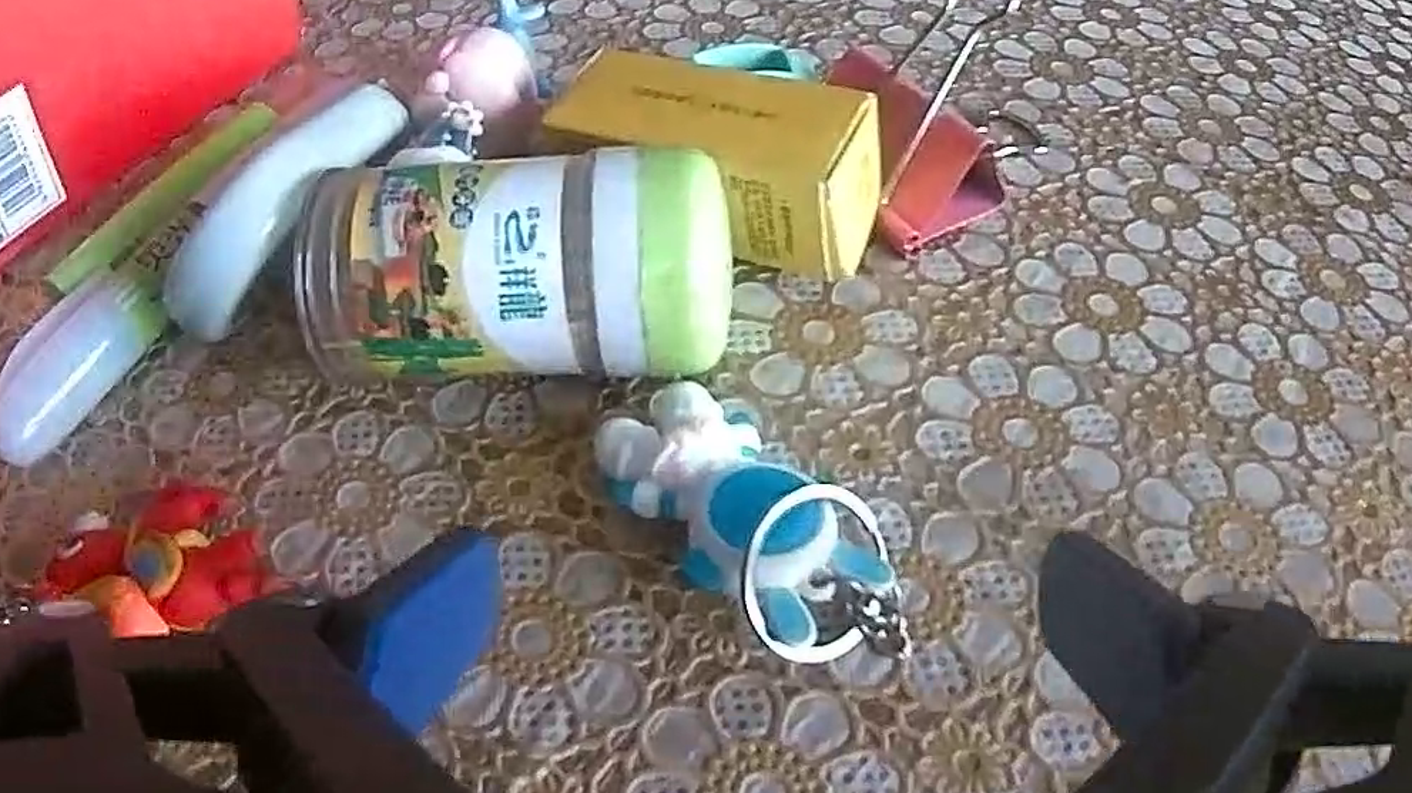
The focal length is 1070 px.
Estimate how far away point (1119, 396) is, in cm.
21.6
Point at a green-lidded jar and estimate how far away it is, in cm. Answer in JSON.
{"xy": [510, 265], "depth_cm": 18.6}
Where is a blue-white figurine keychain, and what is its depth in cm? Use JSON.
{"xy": [754, 523], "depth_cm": 16.6}
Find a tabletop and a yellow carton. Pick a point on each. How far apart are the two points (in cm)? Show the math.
Tabletop: pixel (1224, 180), depth ≈ 27.2 cm
Yellow carton: pixel (738, 168), depth ≈ 21.4 cm
Offset across the image ≈ 13.0 cm
Depth offset = 27.2 - 21.4 = 5.8 cm
Straight-line distance = √(offset across the image² + depth offset²) = √(13.0² + 5.8²) = 14.2 cm
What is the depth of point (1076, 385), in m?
0.218
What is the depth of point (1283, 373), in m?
0.221
